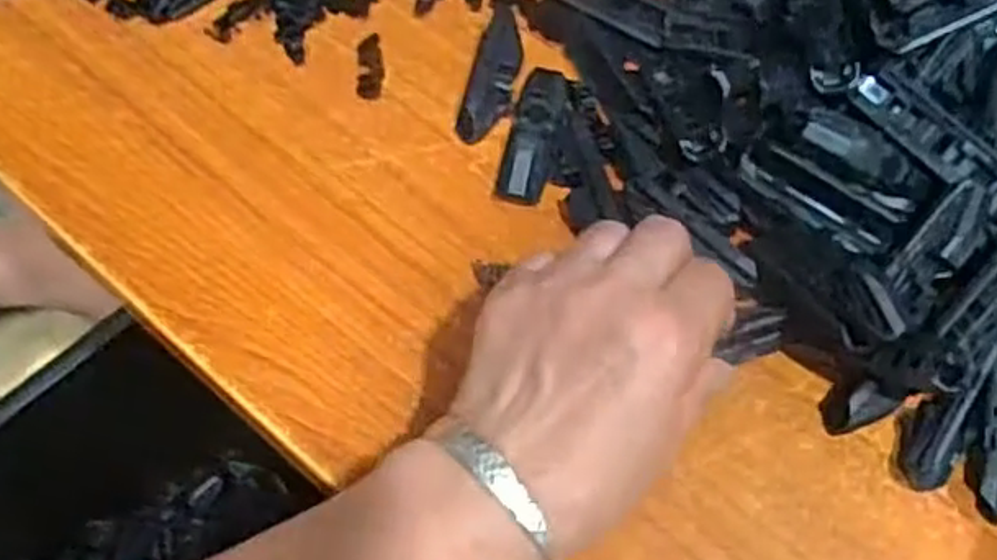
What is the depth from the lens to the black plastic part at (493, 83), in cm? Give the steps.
Edges: (510, 7), (470, 144)
Physical size across the view ≈ 6.7 cm
Apparent size = √((510 - 470)² + (144 - 7)²) = 143 px
Focal length ≈ 990 px
Distance = focal length · physical size / apparent size = 990 · 6.7 / 143 = 46.4 cm
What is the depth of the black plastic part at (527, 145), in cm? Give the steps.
Edges: (555, 71), (519, 204)
Physical size across the view ≈ 6.3 cm
Apparent size = √((555 - 519)² + (204 - 71)²) = 138 px
Distance = focal length · physical size / apparent size = 990 · 6.3 / 138 = 45.2 cm
